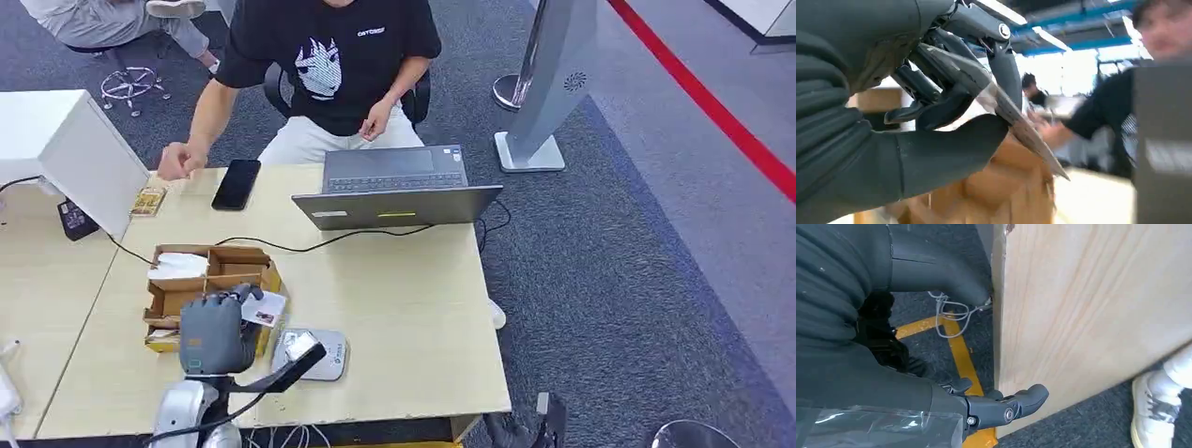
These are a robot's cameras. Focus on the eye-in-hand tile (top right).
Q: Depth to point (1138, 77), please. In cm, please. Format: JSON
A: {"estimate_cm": 17.6}
